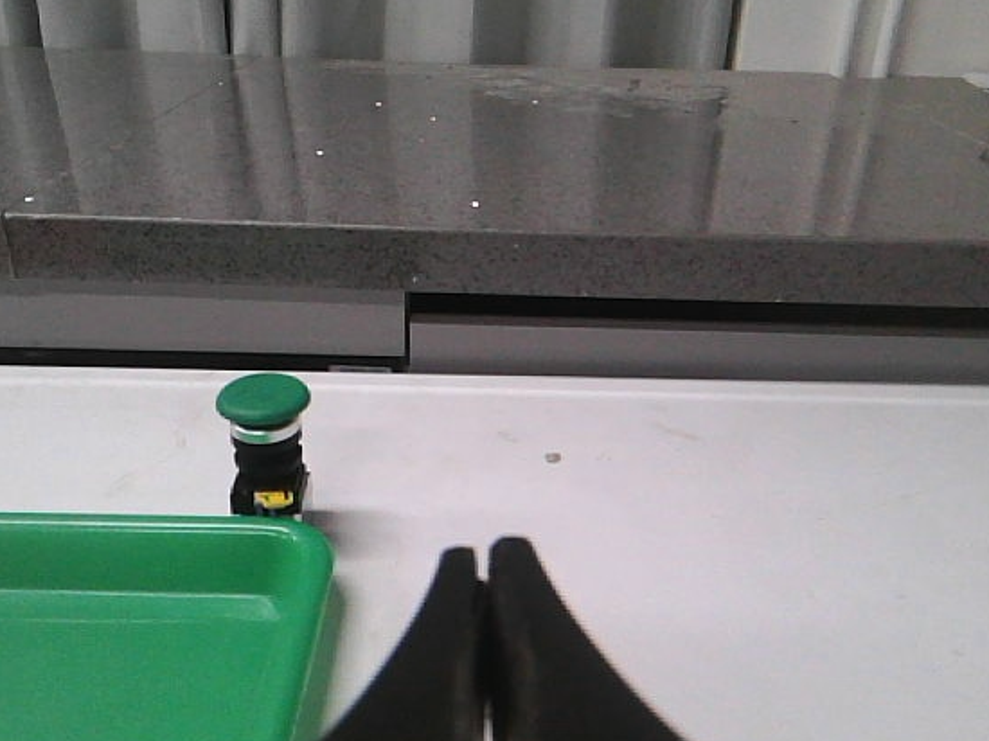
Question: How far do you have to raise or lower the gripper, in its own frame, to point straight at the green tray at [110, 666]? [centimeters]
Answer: down by 15.5 centimeters

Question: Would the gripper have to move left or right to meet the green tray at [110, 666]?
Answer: left

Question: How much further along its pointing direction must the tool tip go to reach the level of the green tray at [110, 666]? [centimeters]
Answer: 17.9 centimeters

